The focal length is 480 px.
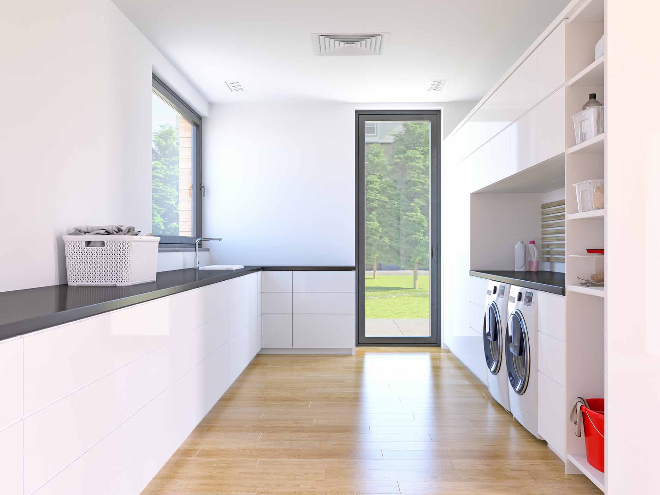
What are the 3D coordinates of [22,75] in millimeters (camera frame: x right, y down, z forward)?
(-1331, -743, 2066)

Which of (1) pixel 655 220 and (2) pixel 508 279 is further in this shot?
(2) pixel 508 279

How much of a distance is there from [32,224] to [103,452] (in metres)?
1.18

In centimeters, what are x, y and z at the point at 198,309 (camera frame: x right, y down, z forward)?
(-70, 33, 253)

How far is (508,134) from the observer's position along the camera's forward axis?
290 centimetres

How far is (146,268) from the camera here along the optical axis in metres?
2.38

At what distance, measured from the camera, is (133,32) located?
3131 millimetres

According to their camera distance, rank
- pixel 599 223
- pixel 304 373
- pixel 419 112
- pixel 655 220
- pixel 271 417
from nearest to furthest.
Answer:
pixel 655 220 → pixel 599 223 → pixel 271 417 → pixel 304 373 → pixel 419 112

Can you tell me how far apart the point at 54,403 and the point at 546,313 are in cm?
207

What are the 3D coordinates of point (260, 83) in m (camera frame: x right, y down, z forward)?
(-0.63, -1.47, 4.29)

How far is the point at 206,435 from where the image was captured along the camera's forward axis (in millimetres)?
2561

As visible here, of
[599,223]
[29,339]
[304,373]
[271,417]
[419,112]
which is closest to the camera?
[29,339]

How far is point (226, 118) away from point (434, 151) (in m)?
2.19

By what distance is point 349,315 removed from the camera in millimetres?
4539

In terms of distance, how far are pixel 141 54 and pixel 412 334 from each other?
356 cm

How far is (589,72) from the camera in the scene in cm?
193

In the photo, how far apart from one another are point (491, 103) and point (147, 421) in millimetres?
2781

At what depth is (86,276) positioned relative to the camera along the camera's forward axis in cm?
221

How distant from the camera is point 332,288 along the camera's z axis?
14.8 feet

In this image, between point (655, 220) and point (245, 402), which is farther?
point (245, 402)

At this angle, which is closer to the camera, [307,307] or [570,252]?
[570,252]

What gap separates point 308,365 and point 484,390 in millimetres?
1489

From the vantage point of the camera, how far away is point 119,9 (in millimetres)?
2937
